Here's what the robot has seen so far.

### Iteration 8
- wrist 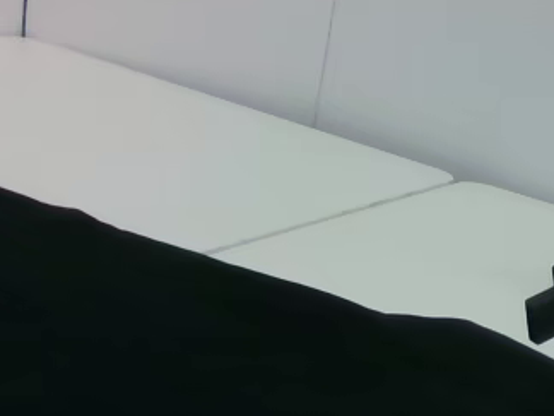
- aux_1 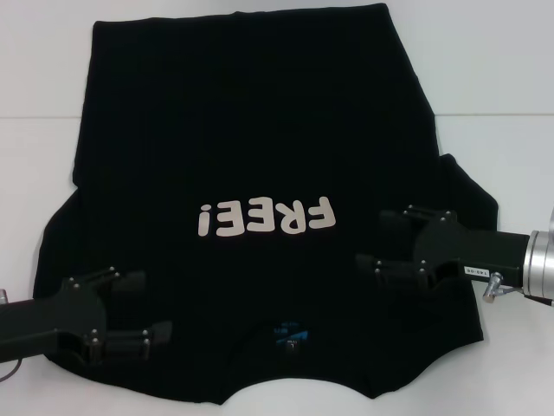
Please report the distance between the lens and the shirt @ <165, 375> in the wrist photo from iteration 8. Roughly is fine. approximately 0.47 m
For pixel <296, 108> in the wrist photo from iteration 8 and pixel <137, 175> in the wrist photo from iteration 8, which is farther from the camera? pixel <296, 108> in the wrist photo from iteration 8

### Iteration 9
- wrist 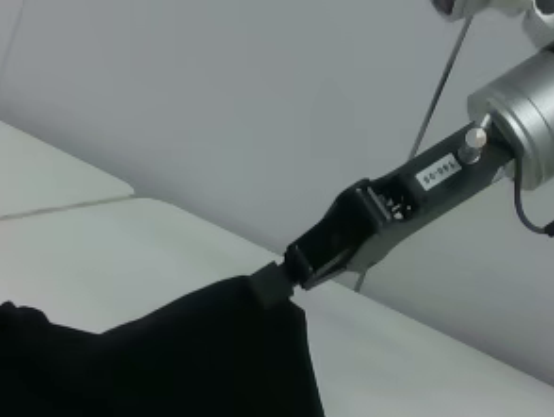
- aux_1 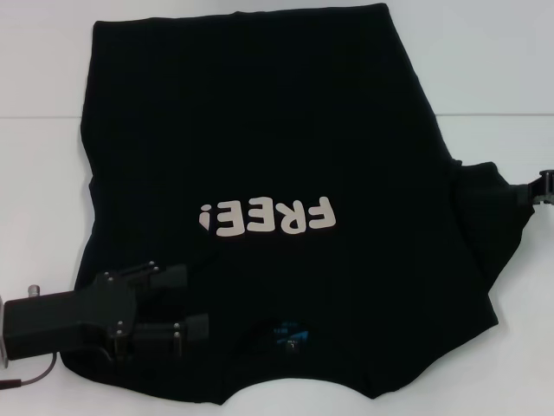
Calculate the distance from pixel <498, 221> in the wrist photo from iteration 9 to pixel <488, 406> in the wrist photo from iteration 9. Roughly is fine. approximately 0.15 m
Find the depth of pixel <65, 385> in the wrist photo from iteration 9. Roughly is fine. approximately 0.52 m
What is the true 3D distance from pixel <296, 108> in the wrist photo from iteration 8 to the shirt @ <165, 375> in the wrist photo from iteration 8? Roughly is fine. approximately 0.57 m
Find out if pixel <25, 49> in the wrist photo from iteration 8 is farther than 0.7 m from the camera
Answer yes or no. yes
